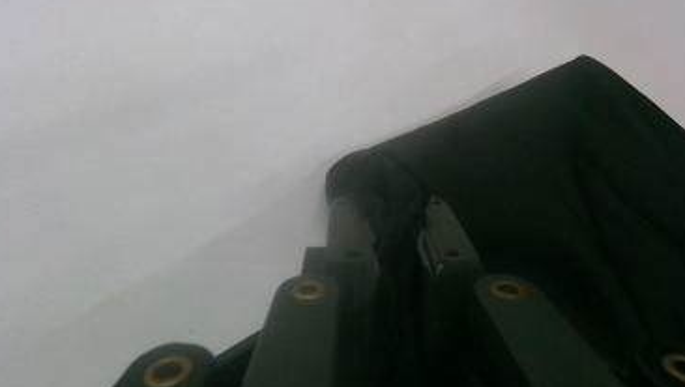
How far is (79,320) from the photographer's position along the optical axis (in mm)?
90

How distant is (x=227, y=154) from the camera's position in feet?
0.406

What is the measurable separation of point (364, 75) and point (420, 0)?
0.072 meters

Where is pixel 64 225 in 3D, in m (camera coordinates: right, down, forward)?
(-0.068, 0.008, 0.100)

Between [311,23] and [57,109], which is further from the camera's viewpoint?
[311,23]

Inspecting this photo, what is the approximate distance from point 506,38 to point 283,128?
0.448 feet

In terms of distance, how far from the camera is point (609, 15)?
0.255m

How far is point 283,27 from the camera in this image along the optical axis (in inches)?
6.43

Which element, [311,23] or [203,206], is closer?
[203,206]

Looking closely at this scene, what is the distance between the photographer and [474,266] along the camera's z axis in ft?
0.249

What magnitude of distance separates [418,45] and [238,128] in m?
0.095

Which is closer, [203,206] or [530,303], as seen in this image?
[530,303]

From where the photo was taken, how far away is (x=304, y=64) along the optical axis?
0.506 ft

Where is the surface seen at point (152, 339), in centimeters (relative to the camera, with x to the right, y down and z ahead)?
(-4.3, 3.3, 9.1)

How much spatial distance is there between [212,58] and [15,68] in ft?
0.186

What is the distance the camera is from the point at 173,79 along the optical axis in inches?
5.27

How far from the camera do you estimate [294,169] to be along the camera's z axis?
127 mm
